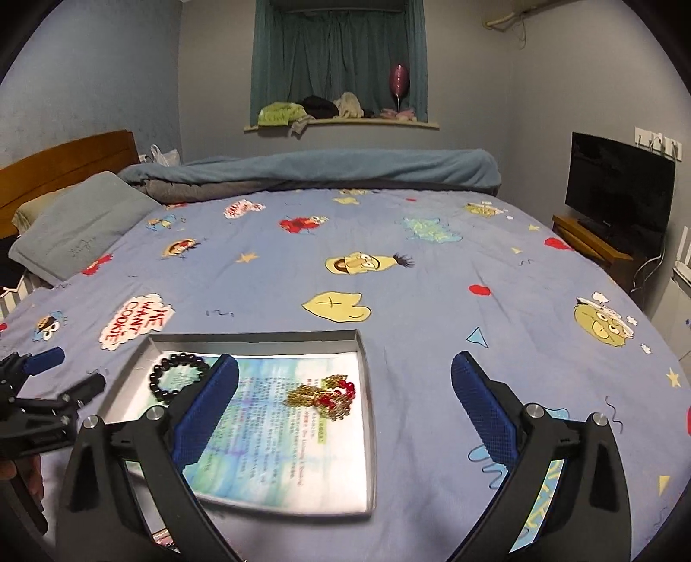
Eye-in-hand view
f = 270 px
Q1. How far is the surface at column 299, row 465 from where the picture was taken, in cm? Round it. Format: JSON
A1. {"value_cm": 19}

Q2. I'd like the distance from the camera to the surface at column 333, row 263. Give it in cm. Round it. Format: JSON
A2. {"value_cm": 50}

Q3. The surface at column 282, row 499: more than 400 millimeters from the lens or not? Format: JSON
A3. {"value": false}

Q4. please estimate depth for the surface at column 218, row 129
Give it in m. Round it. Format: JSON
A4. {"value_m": 1.85}

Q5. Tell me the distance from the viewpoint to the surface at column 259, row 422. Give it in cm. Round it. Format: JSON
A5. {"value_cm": 23}

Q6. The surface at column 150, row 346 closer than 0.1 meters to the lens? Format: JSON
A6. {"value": false}

